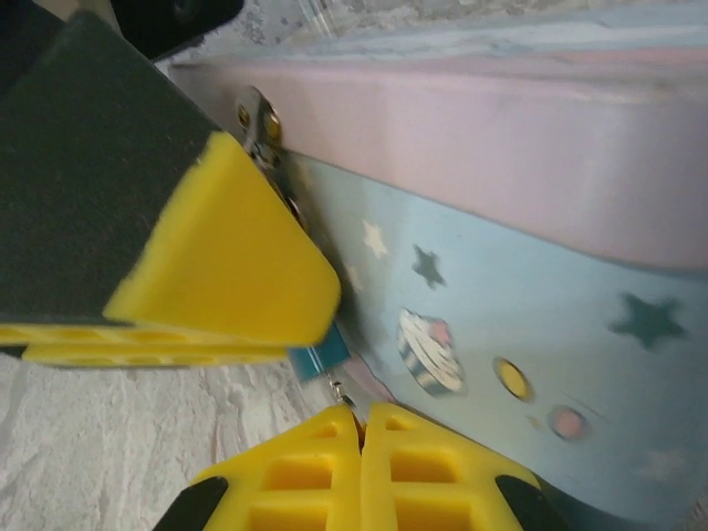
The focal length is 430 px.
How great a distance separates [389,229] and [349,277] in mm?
21

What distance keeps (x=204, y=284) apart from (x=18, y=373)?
1.048 ft

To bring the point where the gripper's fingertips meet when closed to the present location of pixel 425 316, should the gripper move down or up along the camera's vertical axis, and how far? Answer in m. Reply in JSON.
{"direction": "up", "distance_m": 0.027}

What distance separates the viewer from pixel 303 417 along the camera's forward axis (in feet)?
0.557

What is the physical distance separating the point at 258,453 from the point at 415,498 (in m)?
0.028

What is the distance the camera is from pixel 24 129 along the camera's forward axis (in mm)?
62

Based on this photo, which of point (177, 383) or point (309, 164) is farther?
point (177, 383)

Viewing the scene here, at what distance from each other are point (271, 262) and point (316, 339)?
2.0cm

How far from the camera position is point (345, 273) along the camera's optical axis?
0.292 feet

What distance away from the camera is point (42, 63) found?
0.064m

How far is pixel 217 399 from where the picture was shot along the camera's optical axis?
0.197 meters

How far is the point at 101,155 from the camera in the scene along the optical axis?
6.5 cm

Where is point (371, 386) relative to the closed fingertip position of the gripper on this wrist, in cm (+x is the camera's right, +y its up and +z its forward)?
(0.3, 0.7, 0.7)

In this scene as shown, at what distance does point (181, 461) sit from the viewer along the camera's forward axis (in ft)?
0.593

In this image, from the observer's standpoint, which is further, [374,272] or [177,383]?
[177,383]

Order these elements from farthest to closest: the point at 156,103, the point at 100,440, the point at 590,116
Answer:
1. the point at 100,440
2. the point at 156,103
3. the point at 590,116

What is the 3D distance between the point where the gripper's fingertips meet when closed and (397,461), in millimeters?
23

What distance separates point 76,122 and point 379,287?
55 millimetres

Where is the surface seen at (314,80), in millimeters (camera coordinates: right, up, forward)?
(-6, 30, 68)

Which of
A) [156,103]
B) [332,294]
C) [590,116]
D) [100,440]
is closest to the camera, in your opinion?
[590,116]

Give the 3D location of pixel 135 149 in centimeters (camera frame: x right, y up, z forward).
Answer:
(-3.5, 1.8, 6.7)

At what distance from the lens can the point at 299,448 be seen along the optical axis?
7.2 cm

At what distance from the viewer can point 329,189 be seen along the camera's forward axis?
0.080 meters

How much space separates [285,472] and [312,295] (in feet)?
0.106

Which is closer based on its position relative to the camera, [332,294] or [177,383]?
[332,294]

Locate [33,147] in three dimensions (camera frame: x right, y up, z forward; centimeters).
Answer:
(-4.7, 1.7, 6.2)

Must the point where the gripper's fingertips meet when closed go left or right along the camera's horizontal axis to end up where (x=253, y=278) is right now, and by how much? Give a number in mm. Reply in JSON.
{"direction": "left", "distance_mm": 19}
